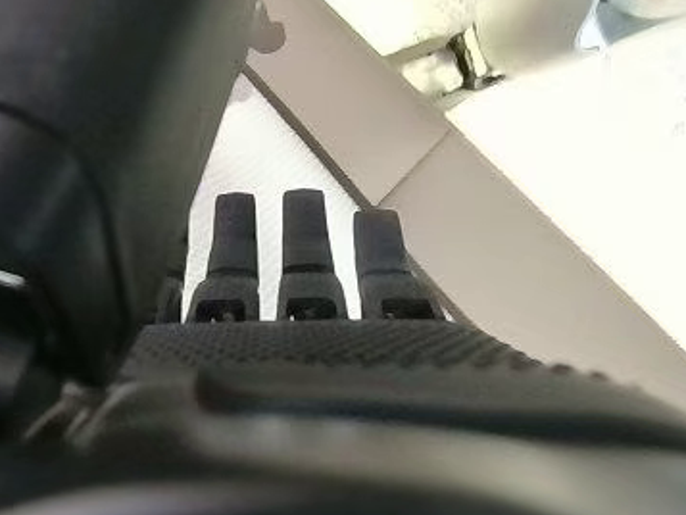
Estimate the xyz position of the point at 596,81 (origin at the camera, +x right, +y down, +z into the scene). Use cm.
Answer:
(22.1, -16.0, 56.8)

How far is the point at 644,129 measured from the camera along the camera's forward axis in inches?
22.86

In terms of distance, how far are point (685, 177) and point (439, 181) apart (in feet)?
1.068

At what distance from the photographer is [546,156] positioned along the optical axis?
0.583 metres

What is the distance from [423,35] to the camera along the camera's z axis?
0.551 meters

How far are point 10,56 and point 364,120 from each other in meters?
0.317

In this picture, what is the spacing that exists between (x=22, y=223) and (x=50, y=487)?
0.024m

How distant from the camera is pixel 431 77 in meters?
0.529

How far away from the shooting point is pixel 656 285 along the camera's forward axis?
616mm

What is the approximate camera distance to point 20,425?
5.4 centimetres

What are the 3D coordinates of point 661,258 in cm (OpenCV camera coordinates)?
(28.0, -0.5, 61.0)

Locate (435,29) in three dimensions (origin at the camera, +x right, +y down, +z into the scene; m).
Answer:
(0.085, -0.213, 0.551)

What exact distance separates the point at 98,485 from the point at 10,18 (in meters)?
0.044

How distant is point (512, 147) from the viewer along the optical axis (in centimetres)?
58.0

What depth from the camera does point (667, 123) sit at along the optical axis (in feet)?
1.902

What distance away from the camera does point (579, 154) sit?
0.584 meters
